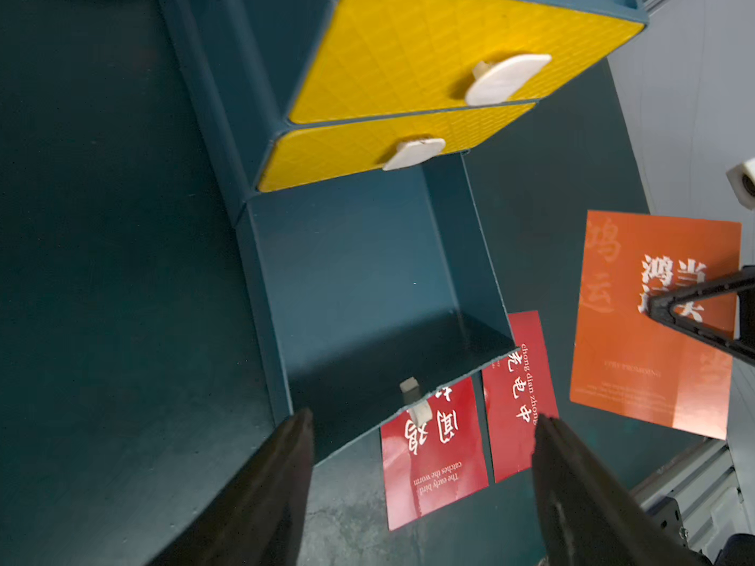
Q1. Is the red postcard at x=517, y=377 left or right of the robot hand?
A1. right

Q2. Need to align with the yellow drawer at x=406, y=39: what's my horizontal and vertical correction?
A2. 0.2 inches to the left, then 3.5 inches up

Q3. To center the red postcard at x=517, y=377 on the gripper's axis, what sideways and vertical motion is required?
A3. 3.7 inches to the right, then 7.8 inches down

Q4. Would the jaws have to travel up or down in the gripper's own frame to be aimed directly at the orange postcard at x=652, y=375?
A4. down

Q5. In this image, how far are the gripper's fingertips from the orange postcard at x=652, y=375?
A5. 9.2 inches

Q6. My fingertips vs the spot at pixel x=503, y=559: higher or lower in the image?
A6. higher

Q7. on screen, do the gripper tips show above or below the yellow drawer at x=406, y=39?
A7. below

